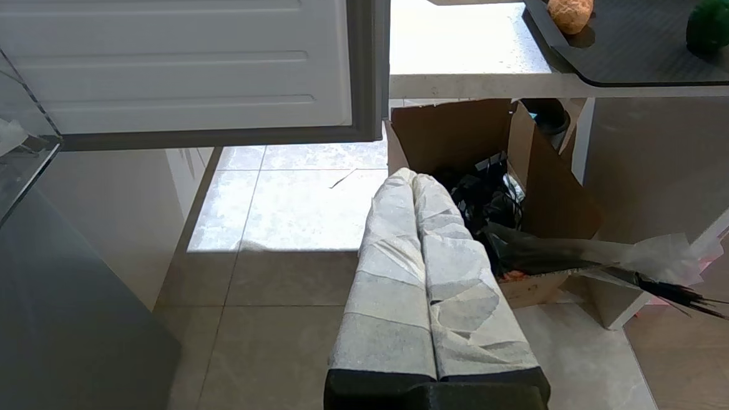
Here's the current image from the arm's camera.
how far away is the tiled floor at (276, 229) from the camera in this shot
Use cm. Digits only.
139.7
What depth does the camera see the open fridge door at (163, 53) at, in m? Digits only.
0.416
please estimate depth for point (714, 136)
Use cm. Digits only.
76.0
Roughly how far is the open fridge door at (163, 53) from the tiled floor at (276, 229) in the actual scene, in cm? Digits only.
101.3
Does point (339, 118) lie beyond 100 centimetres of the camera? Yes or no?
No.
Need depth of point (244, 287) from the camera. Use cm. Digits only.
125.2
